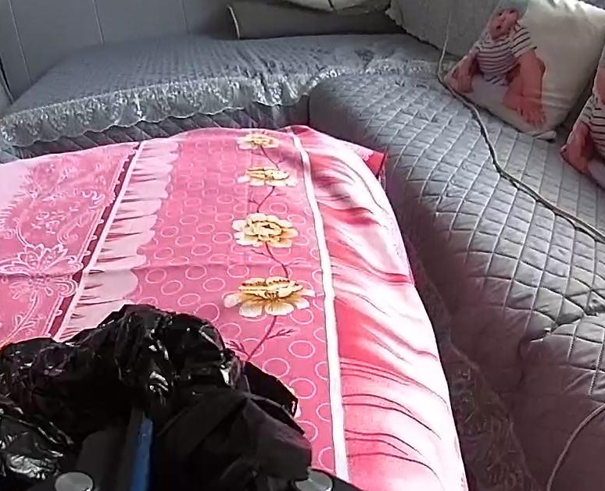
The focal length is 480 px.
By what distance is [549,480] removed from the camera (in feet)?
1.352

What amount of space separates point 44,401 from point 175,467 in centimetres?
4.3

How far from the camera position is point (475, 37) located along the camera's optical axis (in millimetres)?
1405

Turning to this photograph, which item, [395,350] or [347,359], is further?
[395,350]

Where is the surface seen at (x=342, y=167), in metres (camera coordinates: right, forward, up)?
(0.043, 0.494, 0.080)

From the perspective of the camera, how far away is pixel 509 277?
551 millimetres

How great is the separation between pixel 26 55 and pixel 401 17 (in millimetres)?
1720

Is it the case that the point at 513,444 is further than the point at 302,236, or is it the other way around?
the point at 513,444

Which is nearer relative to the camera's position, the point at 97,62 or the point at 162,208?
the point at 162,208

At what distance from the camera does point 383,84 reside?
3.912 feet

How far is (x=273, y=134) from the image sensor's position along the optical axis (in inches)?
21.83

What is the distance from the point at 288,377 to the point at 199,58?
5.038 feet

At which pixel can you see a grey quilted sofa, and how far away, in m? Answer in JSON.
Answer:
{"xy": [545, 247], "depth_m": 0.597}

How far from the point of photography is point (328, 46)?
1.629 metres

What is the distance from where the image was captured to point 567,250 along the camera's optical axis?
1.958 ft

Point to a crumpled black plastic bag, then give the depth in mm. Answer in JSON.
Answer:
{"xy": [116, 387], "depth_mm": 104}

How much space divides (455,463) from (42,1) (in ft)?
7.641

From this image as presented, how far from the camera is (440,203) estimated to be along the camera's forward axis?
0.693 meters

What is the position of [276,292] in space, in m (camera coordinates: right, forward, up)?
(-0.017, 0.315, -0.031)
